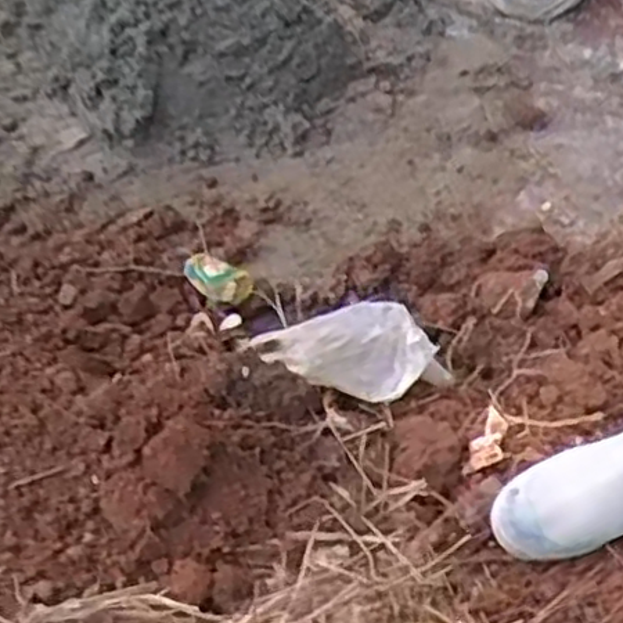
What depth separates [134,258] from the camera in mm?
1448

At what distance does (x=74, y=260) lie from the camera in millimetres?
1451

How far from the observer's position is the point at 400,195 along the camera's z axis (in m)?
1.573

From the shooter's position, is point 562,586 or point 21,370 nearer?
point 562,586

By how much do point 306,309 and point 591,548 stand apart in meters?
0.654

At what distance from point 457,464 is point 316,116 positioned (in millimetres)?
929

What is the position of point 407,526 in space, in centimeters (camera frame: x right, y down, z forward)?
(9.9, 22.1, 92.1)

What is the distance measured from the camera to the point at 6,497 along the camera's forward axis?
0.898 meters

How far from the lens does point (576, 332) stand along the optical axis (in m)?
1.168

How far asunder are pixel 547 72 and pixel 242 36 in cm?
59.5

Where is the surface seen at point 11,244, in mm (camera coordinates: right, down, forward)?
(-503, -112, 1565)

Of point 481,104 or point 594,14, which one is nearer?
point 481,104

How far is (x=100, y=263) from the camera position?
144.0 cm

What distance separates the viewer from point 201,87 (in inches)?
67.55

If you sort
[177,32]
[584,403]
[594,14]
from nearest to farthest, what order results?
1. [584,403]
2. [177,32]
3. [594,14]

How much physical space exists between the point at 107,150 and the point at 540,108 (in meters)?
0.810

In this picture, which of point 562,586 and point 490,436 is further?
point 490,436

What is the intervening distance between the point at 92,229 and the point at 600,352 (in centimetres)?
89.8

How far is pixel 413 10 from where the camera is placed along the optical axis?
196.7 centimetres

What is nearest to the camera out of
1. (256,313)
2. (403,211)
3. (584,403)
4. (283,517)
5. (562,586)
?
(562,586)

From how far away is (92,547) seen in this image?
2.794 feet

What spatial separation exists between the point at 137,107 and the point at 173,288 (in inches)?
18.14

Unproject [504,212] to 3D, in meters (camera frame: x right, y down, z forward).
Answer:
(0.324, -0.166, 1.515)
